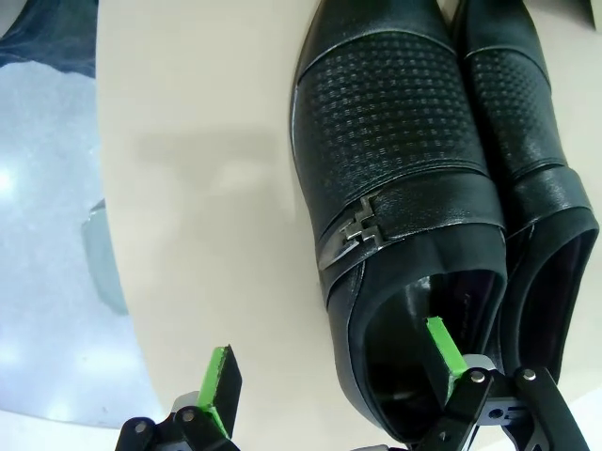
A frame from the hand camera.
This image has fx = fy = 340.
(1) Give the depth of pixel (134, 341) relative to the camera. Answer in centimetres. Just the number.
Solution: 112.2
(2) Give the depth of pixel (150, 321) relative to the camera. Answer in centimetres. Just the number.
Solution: 20.8
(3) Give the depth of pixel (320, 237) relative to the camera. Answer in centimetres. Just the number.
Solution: 16.2
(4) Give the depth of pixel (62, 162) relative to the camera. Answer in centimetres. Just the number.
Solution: 91.4
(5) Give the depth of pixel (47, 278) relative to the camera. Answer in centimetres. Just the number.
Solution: 100.9
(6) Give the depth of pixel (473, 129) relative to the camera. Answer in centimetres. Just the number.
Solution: 13.9
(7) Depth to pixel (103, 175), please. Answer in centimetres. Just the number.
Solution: 17.6
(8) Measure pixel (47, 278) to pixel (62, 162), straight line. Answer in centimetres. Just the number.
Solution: 44.2
